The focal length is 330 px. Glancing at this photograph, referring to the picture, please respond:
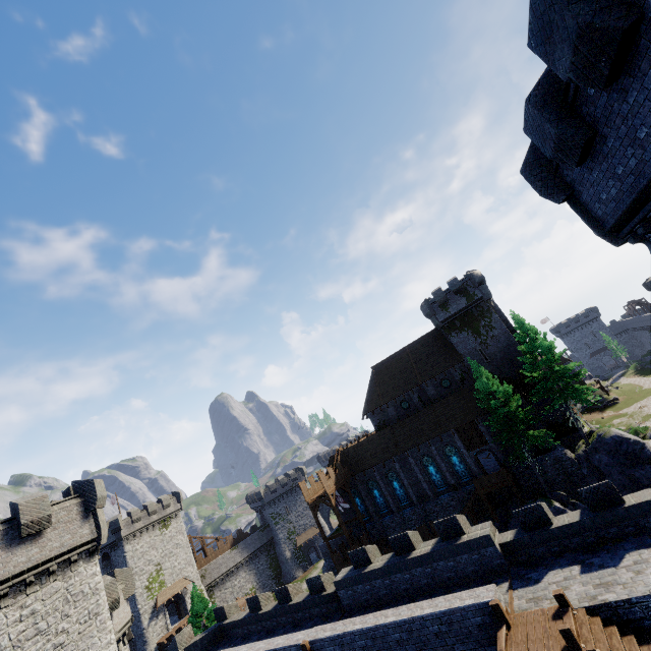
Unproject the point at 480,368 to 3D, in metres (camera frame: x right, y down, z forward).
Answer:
(15.46, 4.31, 32.44)

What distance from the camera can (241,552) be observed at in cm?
6050

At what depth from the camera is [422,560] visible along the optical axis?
56.1 ft

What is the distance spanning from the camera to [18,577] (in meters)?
17.0

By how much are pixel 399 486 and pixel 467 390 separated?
1435 centimetres

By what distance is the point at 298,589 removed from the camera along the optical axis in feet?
73.5

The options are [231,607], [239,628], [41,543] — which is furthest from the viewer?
[231,607]

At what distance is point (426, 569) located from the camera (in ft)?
55.7

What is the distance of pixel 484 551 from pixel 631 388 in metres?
72.3

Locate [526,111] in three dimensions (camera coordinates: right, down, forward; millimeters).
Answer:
(5097, -5432, 8258)

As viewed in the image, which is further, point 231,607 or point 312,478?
point 312,478

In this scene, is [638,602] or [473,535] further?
[473,535]

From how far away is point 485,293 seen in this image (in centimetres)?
3800

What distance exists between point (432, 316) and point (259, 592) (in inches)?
2315

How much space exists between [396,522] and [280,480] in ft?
118

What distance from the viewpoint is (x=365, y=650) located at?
14.7 metres

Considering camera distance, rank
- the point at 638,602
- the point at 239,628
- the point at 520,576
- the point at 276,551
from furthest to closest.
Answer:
the point at 276,551
the point at 239,628
the point at 520,576
the point at 638,602

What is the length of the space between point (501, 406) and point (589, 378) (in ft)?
189

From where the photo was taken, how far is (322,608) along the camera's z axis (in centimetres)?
2019

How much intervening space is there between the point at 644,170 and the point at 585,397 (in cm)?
2767

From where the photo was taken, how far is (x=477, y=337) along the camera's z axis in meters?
38.8

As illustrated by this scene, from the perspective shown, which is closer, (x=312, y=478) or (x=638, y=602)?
(x=638, y=602)

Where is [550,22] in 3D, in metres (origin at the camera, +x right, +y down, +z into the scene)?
(3.85, -5.17, 5.56)
